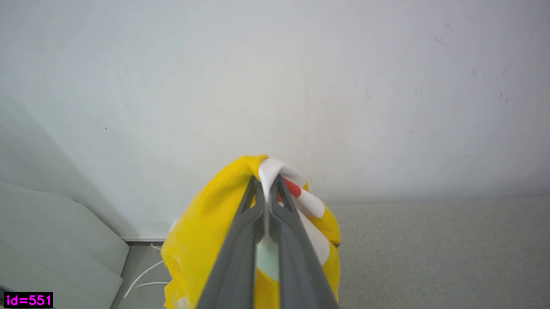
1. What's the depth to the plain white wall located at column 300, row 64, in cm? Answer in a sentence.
The depth is 41.7 cm.
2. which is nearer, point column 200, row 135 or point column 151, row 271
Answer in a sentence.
The closer one is point column 200, row 135.
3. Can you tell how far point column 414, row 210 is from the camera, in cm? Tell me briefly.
Somewhere near 47.1 cm.
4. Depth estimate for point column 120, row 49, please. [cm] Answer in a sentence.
Its depth is about 42.8 cm.
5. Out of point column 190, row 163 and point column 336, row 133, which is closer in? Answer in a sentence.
Point column 336, row 133 is closest.
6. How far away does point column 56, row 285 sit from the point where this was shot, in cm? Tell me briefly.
Approximately 56.5 cm.
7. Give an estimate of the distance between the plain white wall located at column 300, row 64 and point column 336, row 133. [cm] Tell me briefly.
Looks like 18.0 cm.
